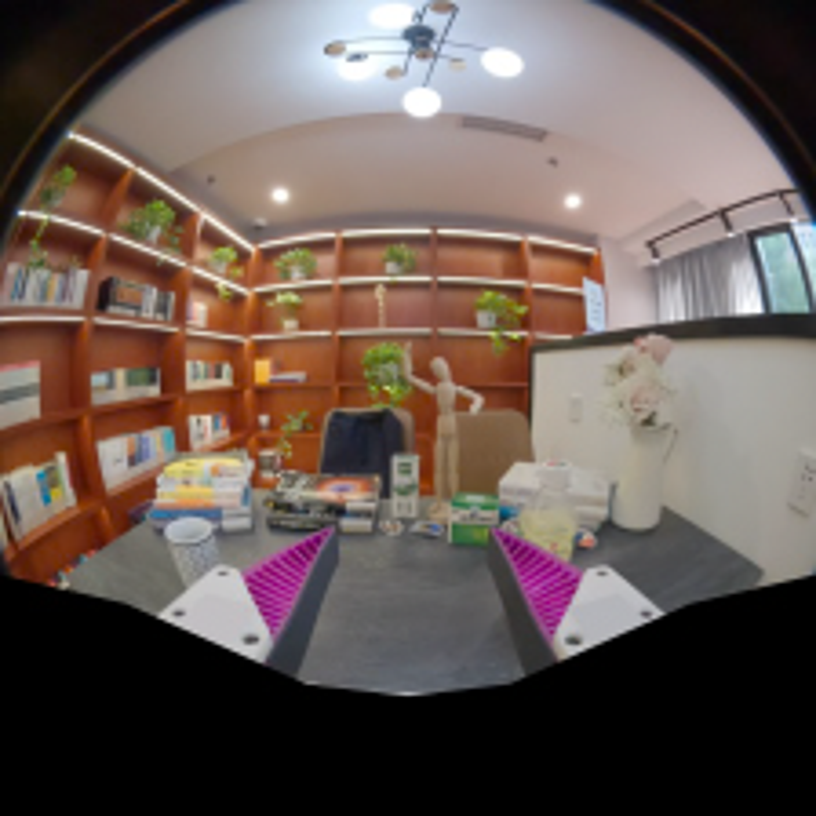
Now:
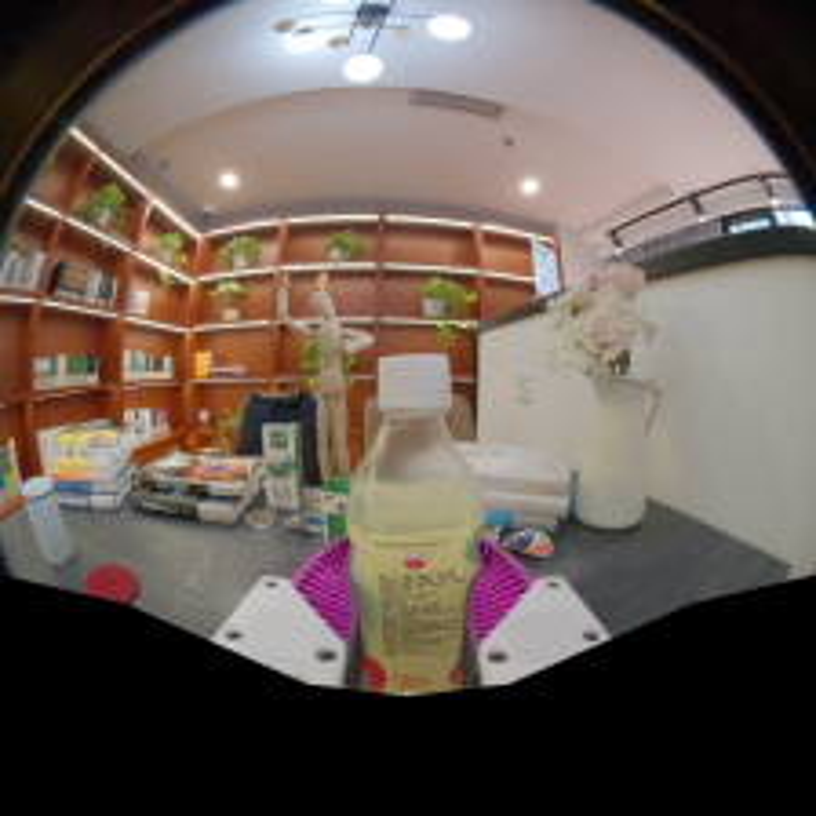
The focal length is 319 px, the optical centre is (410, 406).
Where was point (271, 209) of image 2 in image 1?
[324, 222]
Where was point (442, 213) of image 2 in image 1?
[491, 226]
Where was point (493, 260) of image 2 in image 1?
[540, 271]
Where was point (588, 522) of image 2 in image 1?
[620, 525]
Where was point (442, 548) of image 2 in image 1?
[564, 539]
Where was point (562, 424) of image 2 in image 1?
[606, 443]
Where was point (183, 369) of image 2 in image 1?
[243, 376]
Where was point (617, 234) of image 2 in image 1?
[654, 245]
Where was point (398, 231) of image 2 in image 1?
[450, 243]
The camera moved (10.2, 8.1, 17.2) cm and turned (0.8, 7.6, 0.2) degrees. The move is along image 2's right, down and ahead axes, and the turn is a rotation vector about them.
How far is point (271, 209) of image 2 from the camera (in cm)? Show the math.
Same point in image 1: (324, 222)
Lens distortion: too large to triangulate
Depth ≈ 208.2 cm
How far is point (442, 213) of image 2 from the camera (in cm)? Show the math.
Same point in image 1: (491, 226)
Lens distortion: too large to triangulate
Depth ≈ 225.7 cm
